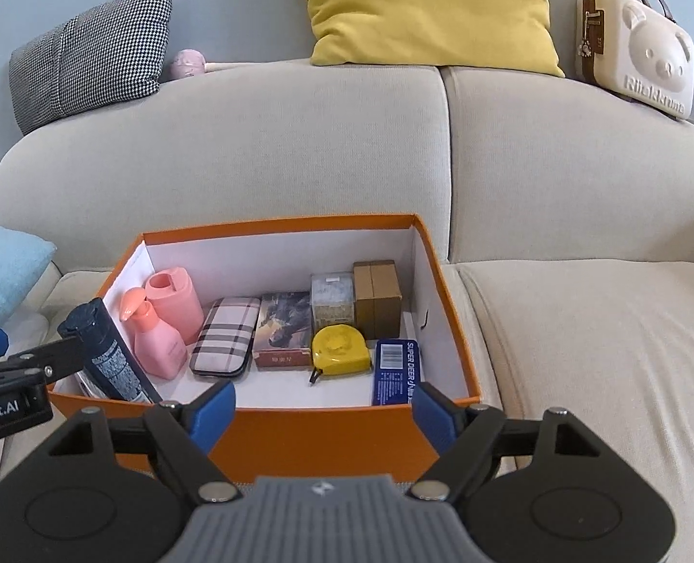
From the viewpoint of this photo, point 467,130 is 44 centimetres away.
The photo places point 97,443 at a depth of 6 centimetres.
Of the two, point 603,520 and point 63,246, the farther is point 63,246.
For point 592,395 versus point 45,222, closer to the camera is point 592,395.
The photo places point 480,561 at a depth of 4 centimetres.
